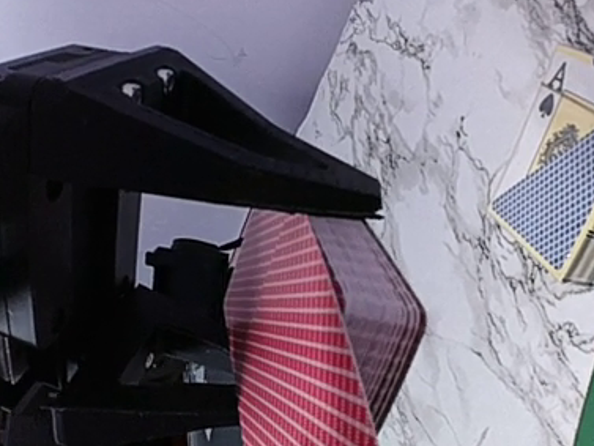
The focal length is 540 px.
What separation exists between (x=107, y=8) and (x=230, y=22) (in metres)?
0.133

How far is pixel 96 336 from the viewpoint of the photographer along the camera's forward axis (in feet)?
0.539

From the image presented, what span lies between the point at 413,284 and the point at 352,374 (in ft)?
0.890

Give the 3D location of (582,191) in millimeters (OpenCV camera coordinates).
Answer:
(117, -13, 202)

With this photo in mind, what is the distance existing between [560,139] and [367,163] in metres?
0.227

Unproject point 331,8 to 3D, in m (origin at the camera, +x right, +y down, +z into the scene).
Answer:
(0.037, -0.232, 0.558)

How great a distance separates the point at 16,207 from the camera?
0.111 metres

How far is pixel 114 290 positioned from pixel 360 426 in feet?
0.397

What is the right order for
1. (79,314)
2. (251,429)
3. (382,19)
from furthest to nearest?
(382,19)
(79,314)
(251,429)

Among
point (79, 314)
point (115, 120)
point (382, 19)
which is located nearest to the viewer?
point (115, 120)

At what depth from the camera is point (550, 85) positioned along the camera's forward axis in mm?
225

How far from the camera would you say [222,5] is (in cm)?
53.9

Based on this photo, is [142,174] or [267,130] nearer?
[142,174]

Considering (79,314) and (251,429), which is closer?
(251,429)

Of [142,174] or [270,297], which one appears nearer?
[142,174]

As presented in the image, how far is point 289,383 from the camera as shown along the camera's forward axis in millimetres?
110

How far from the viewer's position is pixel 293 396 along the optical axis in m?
0.106

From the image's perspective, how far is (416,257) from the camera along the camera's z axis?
0.348 m

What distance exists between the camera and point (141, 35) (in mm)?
546

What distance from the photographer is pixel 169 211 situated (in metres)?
0.705

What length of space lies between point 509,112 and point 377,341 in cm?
22.8

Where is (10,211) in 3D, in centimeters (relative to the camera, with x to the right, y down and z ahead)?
(-6.5, -0.2, 11.1)

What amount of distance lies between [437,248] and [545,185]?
0.375ft
